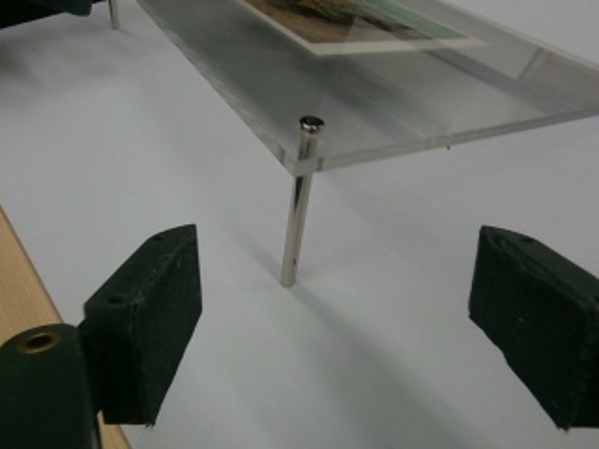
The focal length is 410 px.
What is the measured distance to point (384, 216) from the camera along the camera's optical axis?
0.608ft

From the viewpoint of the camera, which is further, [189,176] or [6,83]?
[6,83]

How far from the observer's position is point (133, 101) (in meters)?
0.265

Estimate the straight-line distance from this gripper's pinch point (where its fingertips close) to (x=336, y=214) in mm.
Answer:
77

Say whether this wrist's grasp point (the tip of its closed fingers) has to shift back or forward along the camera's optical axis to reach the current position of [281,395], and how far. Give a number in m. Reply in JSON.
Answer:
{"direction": "forward", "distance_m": 0.023}

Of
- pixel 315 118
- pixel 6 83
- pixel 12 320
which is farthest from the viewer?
pixel 6 83

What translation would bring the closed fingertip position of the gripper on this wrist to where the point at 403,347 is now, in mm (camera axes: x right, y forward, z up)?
(28, 31, -37)

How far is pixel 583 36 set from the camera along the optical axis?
0.288 m

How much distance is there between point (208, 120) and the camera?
0.245 metres

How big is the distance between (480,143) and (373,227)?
0.086m

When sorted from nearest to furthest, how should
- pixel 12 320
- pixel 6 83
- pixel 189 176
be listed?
1. pixel 12 320
2. pixel 189 176
3. pixel 6 83

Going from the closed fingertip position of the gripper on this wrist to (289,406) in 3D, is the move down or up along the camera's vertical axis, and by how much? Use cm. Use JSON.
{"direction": "down", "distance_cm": 5.3}

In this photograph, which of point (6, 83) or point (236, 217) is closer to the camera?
point (236, 217)

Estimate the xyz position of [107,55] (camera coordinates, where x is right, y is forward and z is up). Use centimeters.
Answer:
(-14.9, 31.4, 13.2)

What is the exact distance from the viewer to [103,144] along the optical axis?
23.4cm

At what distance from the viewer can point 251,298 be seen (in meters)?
0.161

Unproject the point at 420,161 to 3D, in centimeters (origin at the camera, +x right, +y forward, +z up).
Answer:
(6.2, 20.9, 3.2)

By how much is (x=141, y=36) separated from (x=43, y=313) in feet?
0.825

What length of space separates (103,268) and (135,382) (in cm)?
12.2

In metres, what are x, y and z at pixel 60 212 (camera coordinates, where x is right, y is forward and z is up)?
(-0.117, 0.199, 0.006)

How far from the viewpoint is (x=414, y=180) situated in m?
0.200

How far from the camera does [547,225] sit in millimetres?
176

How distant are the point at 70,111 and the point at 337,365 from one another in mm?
235

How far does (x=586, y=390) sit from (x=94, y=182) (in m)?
0.218

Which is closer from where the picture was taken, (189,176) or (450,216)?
(450,216)

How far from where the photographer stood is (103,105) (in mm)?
264

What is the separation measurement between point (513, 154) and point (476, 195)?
0.040 meters
